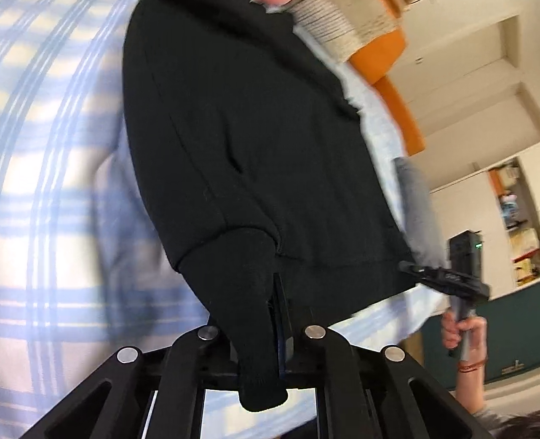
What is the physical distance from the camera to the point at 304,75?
1.191ft

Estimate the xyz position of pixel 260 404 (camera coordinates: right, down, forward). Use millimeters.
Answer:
(-2, 58, 66)

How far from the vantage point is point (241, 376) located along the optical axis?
0.218 ft

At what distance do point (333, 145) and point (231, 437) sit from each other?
0.366 m

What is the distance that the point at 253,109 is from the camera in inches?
9.38

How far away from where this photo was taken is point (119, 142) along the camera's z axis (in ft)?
0.484

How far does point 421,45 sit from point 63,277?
2.103 metres

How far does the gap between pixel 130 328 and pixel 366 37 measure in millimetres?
1115

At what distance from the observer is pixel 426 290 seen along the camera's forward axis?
64.7cm

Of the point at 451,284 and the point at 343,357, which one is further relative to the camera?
the point at 451,284

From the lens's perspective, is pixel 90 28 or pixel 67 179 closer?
pixel 67 179

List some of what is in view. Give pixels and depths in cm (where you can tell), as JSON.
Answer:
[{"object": "black sweatshirt", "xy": [244, 138], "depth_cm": 21.4}, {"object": "blue-and-cream checked sheet", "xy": [8, 180]}]

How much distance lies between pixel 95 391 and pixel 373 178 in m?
0.476

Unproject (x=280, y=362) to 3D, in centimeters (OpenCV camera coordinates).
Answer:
(0.4, 4.4, 7.1)

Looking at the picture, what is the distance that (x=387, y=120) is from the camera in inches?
42.89

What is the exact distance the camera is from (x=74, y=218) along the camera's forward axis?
11.5cm

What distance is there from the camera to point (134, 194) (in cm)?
14.6

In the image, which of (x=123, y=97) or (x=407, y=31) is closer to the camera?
(x=123, y=97)
